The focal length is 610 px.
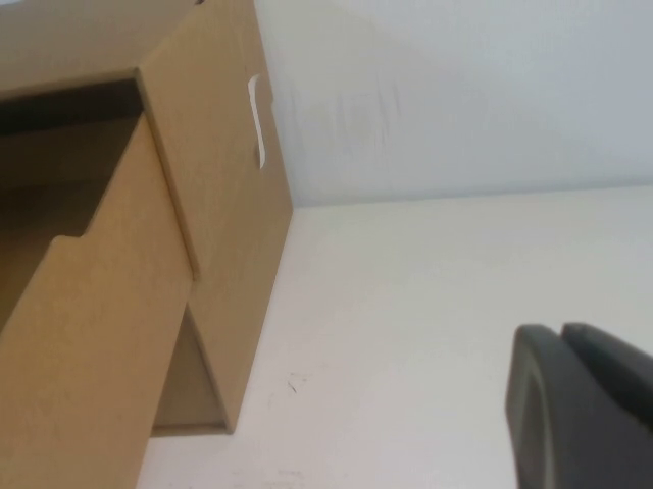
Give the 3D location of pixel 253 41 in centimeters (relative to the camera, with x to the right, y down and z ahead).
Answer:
(-6.2, -20.4, 59.8)

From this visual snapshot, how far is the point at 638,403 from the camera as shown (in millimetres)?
76

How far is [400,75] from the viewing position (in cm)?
65.0

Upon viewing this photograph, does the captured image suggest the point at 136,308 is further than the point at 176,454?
No

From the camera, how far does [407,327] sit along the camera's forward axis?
0.543 metres

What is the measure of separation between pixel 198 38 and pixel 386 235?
0.315m

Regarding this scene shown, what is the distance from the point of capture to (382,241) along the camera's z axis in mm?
668

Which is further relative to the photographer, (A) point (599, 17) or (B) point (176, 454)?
(A) point (599, 17)

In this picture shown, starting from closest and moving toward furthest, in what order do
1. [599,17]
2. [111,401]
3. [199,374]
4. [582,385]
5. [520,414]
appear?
[582,385]
[520,414]
[111,401]
[199,374]
[599,17]

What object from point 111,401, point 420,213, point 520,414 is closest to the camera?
point 520,414

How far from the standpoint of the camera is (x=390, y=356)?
517mm

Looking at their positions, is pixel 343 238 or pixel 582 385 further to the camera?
pixel 343 238

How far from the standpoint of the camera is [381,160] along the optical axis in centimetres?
71.2

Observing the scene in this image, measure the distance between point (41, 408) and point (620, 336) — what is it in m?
0.427

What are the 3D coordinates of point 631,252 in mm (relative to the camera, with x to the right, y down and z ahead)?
(291, 1, 579)

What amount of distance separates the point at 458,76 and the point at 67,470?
1.743 ft

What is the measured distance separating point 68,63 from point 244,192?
19.6cm

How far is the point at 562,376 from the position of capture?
0.280 feet

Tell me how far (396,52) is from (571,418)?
612 millimetres

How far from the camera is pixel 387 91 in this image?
662 millimetres

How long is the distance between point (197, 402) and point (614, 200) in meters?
0.480

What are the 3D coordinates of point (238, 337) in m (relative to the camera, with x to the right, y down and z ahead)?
(-0.065, 0.071, 0.503)

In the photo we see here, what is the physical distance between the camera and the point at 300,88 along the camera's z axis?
673mm
